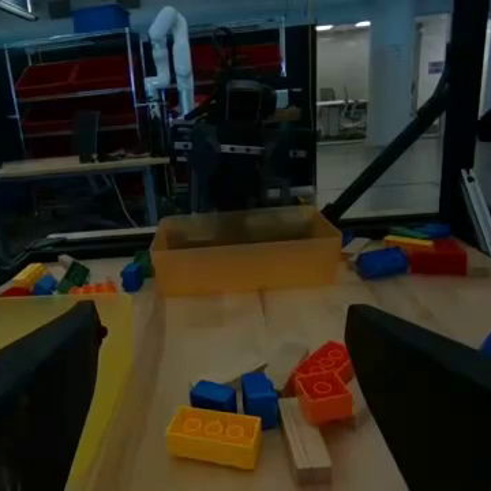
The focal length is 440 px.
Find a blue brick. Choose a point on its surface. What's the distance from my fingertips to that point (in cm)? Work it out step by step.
Where the fingertips would meet: pixel (232, 326), depth ≈ 11.0 cm
Blue brick: pixel (213, 396), depth ≈ 34.3 cm
Forward = object depth − fingertip depth = 34.3 − 11.0 = 23.3 cm
Right of the fingertips ≈ 0.7 cm
Down from the fingertips ≈ 9.5 cm
Straight-line distance = √(forward² + right² + down²) = √(23.3² + 0.7² + 9.5²) = 25.2 cm
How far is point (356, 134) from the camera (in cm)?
392.2
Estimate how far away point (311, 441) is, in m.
0.309
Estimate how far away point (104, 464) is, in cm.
32.7
